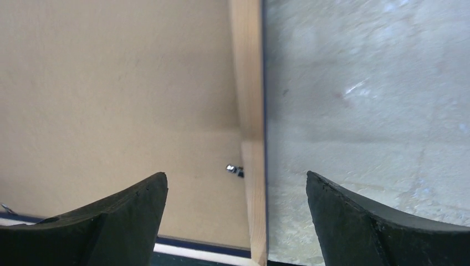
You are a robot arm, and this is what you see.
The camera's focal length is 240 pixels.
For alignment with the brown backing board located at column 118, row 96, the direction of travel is left.
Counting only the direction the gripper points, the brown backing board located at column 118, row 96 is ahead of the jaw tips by 2.6 in.
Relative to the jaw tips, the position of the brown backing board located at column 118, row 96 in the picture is higher.
